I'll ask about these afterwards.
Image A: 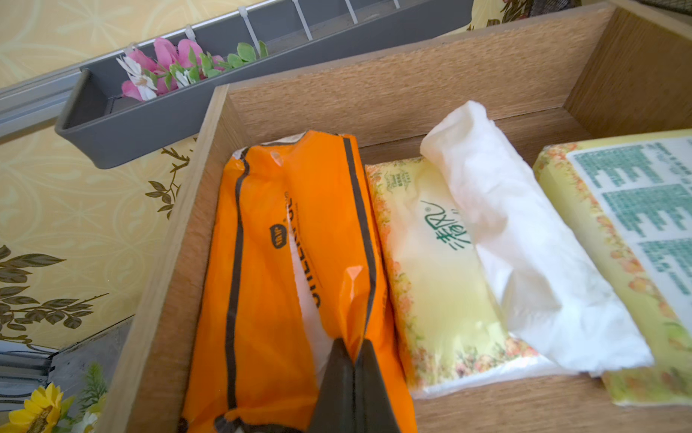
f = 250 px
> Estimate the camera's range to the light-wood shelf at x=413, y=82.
around 209 millimetres
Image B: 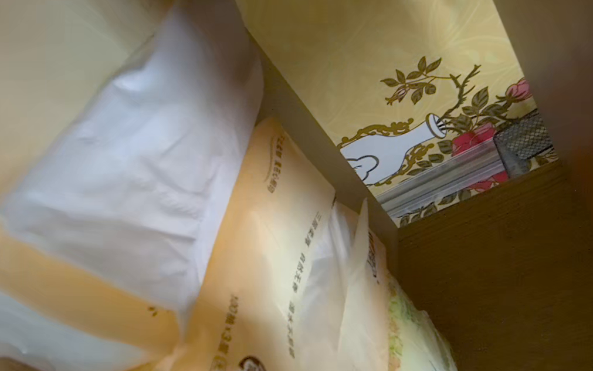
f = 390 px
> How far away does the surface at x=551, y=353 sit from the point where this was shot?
around 223 millimetres
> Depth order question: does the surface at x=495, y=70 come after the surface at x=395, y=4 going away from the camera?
yes
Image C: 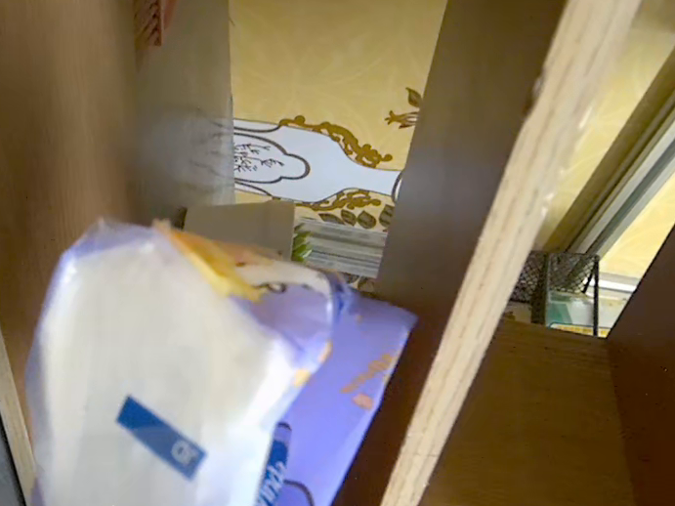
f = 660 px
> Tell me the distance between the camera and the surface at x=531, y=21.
around 162 millimetres
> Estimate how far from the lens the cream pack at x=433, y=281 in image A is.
around 117 millimetres
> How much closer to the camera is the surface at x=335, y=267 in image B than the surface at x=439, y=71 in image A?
45 millimetres
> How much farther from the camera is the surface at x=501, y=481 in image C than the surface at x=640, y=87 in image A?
240 millimetres
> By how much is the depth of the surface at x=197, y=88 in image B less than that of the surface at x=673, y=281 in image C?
332 millimetres
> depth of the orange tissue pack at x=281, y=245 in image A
around 113 millimetres
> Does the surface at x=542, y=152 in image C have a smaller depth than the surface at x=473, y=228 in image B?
yes
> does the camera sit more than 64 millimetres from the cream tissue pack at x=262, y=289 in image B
yes
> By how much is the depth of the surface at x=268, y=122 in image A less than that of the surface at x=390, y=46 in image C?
472 millimetres
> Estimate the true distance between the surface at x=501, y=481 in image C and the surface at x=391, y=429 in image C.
around 209 millimetres
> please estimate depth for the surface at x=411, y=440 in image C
around 213 millimetres
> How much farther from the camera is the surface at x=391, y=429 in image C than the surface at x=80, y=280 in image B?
155 millimetres
